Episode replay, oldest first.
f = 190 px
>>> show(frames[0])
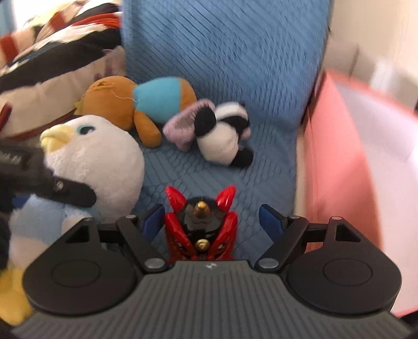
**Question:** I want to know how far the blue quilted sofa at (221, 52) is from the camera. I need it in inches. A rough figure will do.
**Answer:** 10

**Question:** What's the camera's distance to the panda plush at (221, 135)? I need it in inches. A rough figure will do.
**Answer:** 9

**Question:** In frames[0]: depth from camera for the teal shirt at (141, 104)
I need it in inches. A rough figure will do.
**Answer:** 11

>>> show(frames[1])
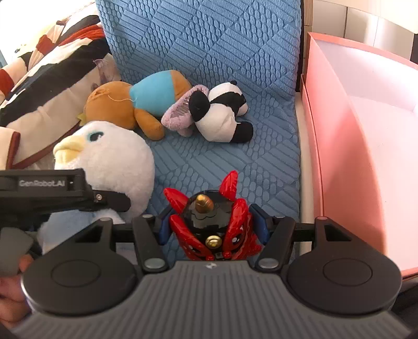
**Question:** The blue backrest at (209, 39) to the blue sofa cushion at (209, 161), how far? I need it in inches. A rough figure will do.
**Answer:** 8

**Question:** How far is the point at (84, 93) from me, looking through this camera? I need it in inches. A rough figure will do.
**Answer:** 12

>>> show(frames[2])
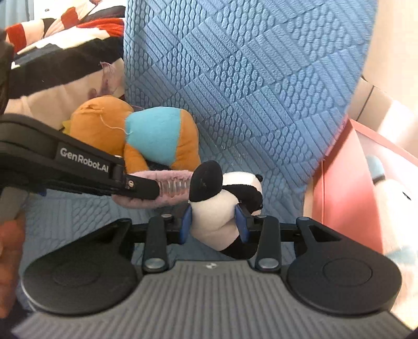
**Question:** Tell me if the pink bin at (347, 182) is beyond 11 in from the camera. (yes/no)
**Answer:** No

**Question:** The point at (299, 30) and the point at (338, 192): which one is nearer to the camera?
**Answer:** point at (299, 30)

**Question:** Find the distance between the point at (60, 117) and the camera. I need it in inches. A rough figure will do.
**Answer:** 9

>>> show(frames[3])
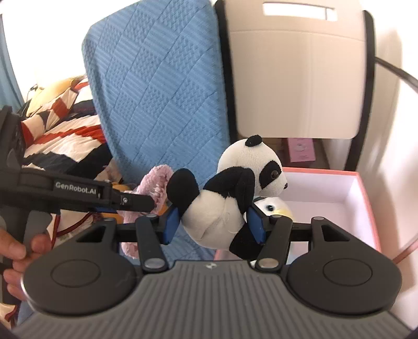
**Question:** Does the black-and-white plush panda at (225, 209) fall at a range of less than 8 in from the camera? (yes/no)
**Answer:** Yes

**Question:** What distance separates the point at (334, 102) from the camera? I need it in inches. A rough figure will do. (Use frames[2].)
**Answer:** 7

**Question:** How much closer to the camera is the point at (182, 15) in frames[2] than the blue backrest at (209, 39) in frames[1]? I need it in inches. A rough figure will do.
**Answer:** 2

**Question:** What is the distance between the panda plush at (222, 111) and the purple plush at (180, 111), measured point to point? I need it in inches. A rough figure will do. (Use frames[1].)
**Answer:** 2

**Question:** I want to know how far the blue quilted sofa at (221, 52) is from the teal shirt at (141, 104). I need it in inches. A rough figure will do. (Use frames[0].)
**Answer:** 6

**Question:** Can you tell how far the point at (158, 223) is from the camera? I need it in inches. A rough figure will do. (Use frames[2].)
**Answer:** 4

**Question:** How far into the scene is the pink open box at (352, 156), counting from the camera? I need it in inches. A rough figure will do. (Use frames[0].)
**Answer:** 5

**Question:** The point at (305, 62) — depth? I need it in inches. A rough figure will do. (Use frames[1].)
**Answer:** 10

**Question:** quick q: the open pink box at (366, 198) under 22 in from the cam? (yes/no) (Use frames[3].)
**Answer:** Yes

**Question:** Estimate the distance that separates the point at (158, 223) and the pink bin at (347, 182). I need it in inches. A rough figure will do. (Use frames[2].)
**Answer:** 8

